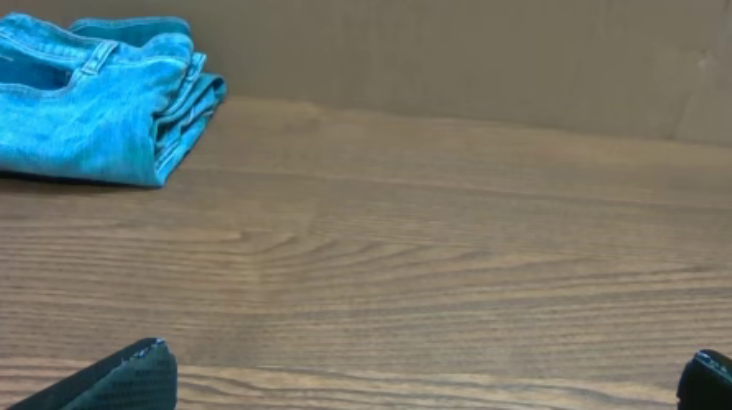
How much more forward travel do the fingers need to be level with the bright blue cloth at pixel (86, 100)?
Roughly 34.2 cm.
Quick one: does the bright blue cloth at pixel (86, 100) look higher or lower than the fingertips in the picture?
In the picture, the bright blue cloth at pixel (86, 100) appears higher than the fingertips.
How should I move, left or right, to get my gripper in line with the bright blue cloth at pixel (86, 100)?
My answer: left.
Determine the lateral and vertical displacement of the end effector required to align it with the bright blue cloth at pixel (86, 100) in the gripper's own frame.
Move the gripper 28.0 cm to the left and 5.7 cm down.
